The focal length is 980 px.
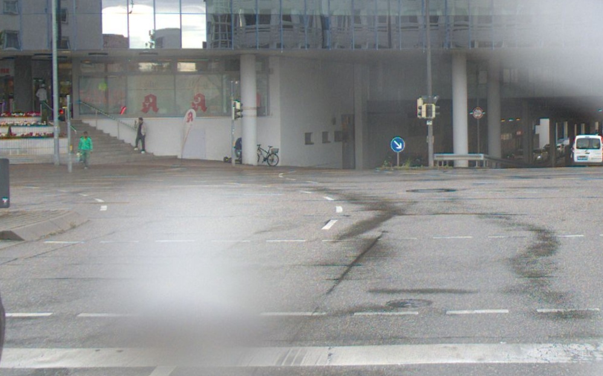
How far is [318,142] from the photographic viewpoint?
57673 mm

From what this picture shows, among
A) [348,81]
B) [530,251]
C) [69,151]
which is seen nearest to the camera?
[530,251]

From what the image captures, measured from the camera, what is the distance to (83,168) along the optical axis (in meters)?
45.7

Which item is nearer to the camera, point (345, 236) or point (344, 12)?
point (345, 236)

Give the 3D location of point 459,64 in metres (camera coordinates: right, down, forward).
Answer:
(8.51, -6.36, 51.94)

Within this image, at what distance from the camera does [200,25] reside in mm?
46848

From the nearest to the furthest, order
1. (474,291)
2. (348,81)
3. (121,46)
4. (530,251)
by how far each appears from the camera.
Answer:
(474,291) → (530,251) → (121,46) → (348,81)

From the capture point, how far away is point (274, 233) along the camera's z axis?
1318 cm

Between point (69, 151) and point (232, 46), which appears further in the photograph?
point (232, 46)

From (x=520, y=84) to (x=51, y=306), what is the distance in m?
54.0

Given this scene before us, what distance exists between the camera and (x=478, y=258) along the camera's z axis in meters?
10.2

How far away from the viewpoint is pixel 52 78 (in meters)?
54.2

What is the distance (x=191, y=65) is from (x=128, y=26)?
245 inches

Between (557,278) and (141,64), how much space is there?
45.2 metres

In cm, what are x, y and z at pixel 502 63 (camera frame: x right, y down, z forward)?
(1243, -738, 5944)

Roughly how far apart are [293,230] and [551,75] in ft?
157

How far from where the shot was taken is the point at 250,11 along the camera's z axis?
155 feet

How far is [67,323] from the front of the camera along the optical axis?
24.0ft

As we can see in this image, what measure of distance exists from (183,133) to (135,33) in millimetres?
5158

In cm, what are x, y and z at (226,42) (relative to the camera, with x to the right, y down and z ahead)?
(-360, -667, 4720)

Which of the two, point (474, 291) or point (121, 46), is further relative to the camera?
point (121, 46)

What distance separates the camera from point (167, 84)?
171ft

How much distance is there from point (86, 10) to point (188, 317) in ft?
135
